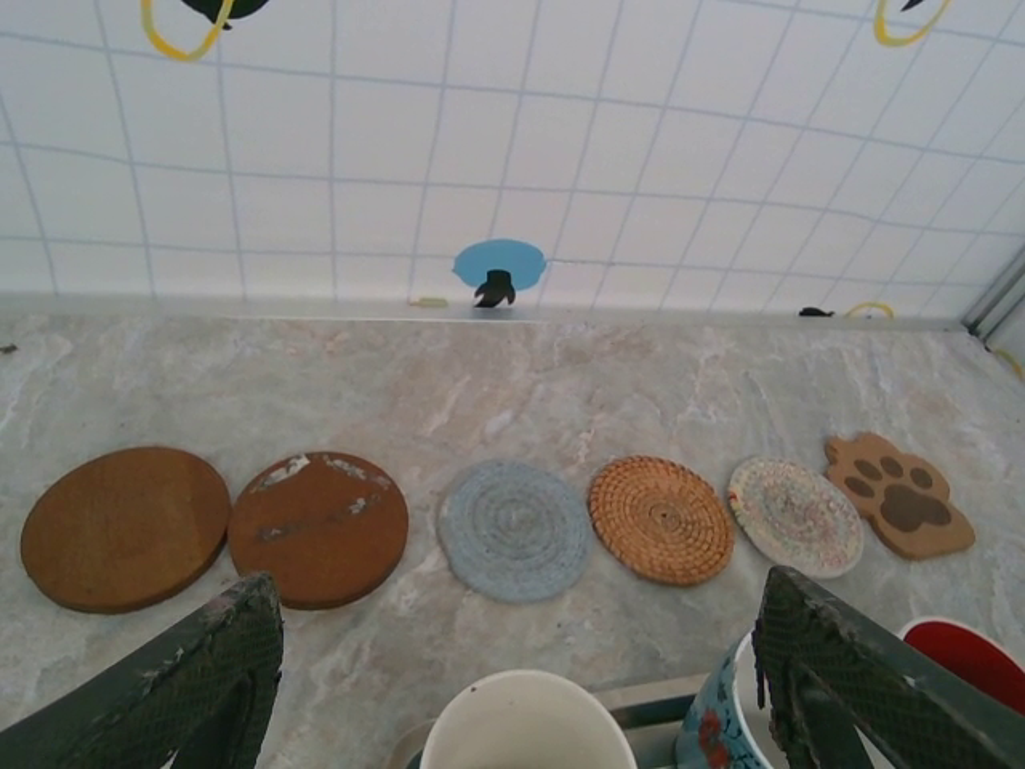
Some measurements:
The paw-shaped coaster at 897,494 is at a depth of 51.3 centimeters.
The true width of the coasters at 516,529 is 10.3 centimeters.
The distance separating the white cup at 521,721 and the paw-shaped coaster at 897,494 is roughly 40.2 centimeters.
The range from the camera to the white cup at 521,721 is 26.9 centimeters.
